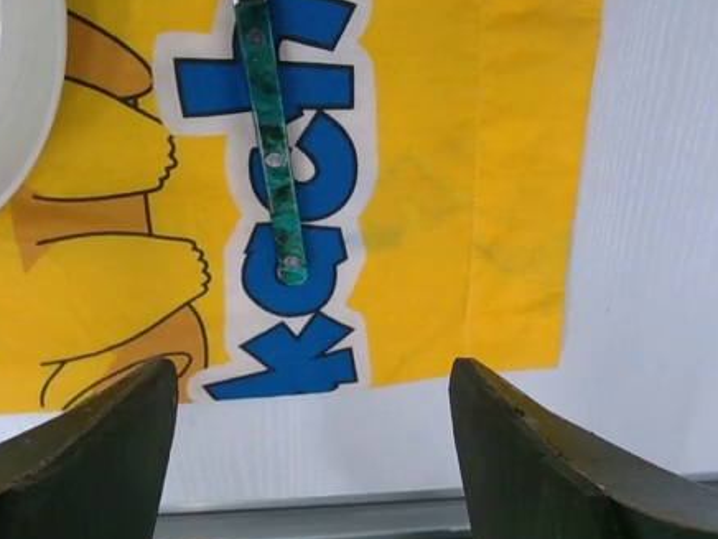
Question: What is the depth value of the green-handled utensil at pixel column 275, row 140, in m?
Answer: 0.251 m from the camera.

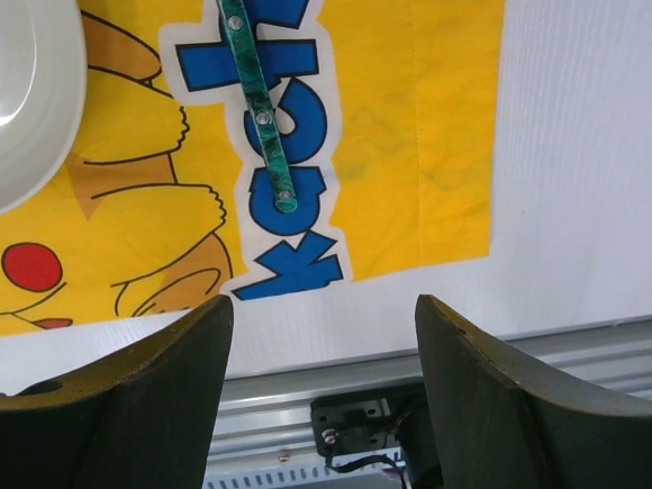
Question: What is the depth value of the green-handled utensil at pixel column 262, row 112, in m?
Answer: 0.225 m from the camera.

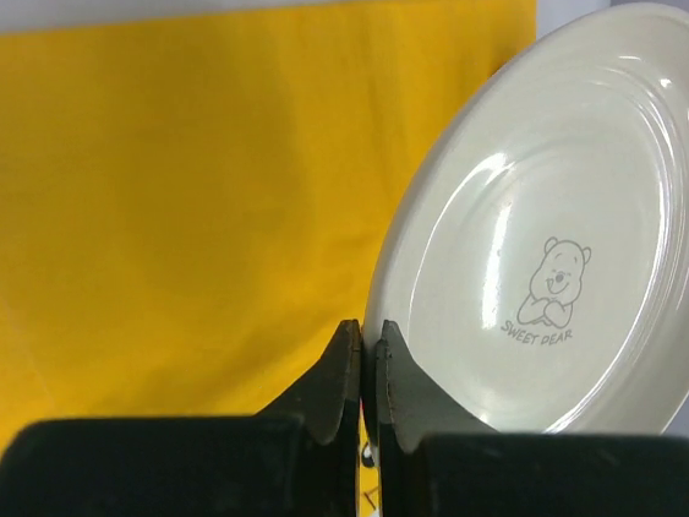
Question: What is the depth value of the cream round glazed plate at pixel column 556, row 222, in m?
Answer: 0.177 m from the camera.

